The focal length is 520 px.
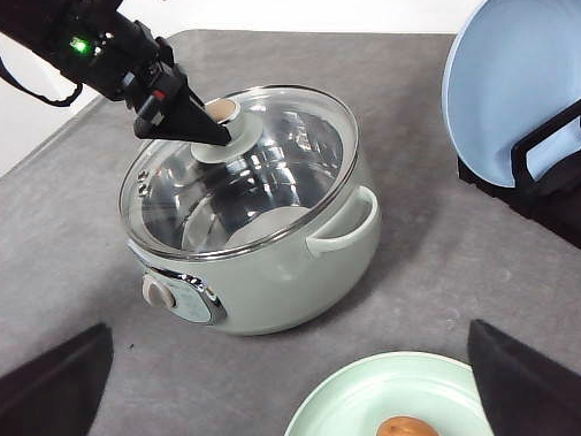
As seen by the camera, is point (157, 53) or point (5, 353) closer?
point (157, 53)

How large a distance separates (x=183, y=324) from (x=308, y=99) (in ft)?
0.894

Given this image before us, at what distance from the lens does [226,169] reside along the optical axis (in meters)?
0.576

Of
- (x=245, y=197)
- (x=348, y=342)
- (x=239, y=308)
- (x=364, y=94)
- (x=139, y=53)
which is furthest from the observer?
(x=364, y=94)

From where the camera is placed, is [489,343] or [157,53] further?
[157,53]

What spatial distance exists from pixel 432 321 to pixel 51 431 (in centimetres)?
42.3

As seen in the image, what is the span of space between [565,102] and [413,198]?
0.180m

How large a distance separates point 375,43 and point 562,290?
52.5cm

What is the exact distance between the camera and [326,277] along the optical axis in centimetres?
45.7

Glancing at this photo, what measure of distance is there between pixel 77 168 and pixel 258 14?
437 mm

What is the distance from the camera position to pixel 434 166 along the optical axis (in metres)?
0.614

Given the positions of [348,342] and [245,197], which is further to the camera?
[245,197]

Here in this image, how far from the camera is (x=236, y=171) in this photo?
58.1 centimetres

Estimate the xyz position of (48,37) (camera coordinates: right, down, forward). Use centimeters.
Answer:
(-17.7, -13.3, 38.3)

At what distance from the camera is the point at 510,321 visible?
1.500 feet

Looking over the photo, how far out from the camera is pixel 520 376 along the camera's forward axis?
0.327 feet

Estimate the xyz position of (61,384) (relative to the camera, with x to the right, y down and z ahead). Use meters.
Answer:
(-0.043, 0.031, 0.098)

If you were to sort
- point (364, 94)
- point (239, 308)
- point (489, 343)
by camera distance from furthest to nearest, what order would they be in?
point (364, 94), point (239, 308), point (489, 343)

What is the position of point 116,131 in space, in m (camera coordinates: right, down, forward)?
(-0.294, -0.146, 0.883)

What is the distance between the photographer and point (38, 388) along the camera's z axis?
9.2 cm

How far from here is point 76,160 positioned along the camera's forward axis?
2.806 ft

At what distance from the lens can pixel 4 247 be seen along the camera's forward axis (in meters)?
0.745

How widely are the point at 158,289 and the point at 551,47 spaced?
0.448m
